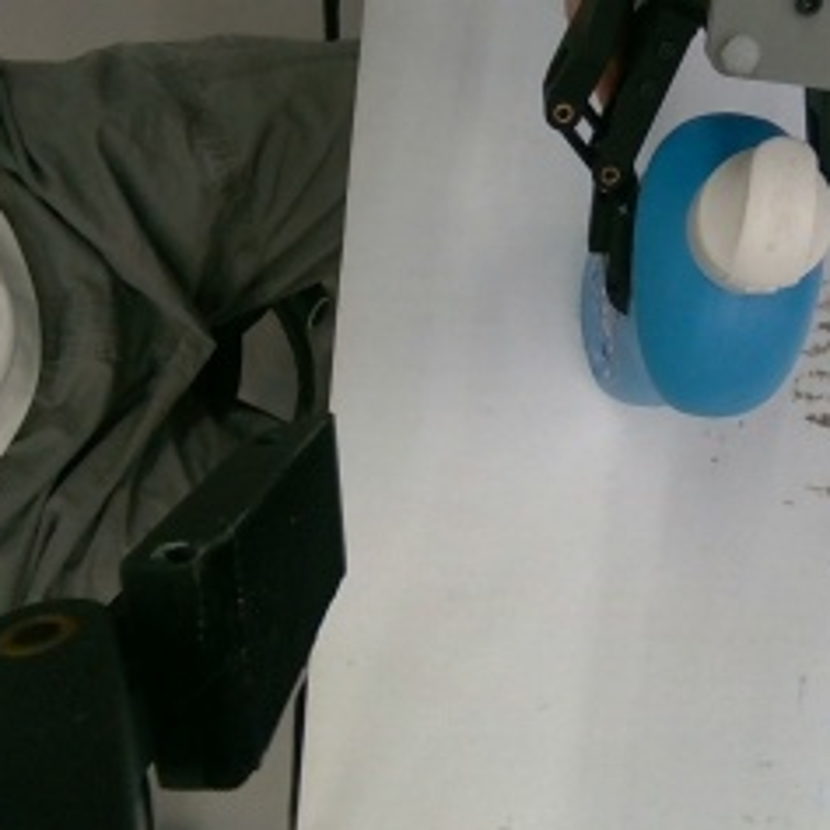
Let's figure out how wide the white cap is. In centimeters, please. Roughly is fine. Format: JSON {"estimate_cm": 3}
